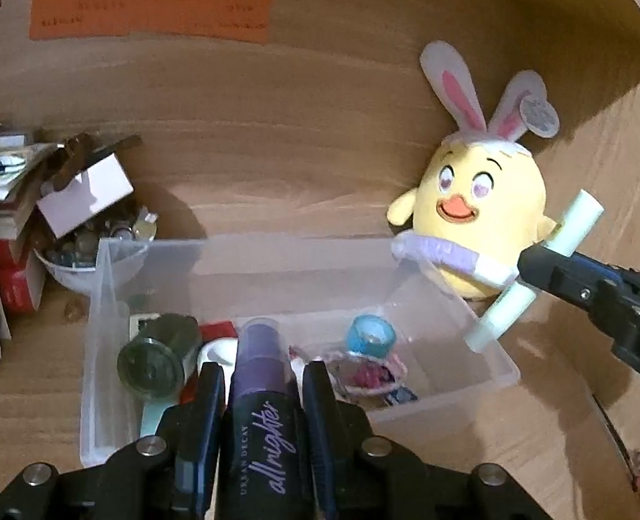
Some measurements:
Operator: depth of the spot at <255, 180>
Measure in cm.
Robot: 38.0 cm
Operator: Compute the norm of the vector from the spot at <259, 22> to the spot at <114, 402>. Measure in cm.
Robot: 31.6 cm
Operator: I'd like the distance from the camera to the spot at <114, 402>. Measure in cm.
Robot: 17.5 cm
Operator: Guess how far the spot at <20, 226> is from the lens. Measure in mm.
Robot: 208 mm
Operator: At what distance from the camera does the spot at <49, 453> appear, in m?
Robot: 0.169 m
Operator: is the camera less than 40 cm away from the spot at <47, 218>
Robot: yep
